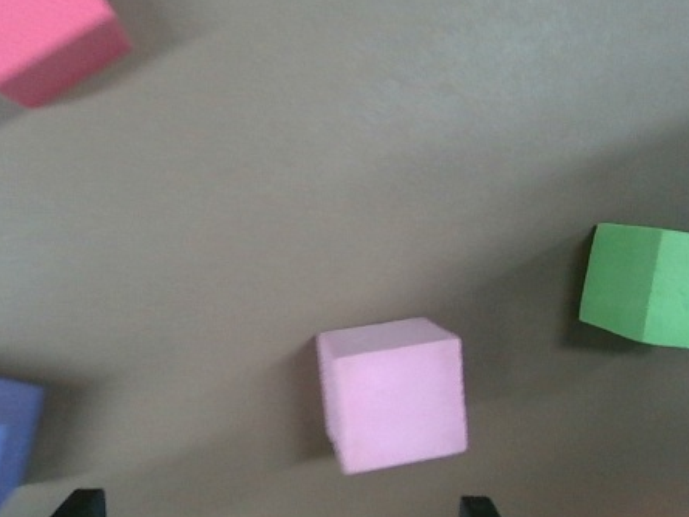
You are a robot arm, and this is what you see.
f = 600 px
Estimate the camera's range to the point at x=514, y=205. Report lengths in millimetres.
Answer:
359 millimetres
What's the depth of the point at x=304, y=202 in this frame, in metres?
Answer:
0.33 metres
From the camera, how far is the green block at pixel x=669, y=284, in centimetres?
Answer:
32 centimetres
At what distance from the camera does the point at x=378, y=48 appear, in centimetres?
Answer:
34 centimetres
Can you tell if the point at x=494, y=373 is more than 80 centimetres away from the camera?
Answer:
nope
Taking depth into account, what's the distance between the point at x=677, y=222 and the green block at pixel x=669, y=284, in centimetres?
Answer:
8 centimetres
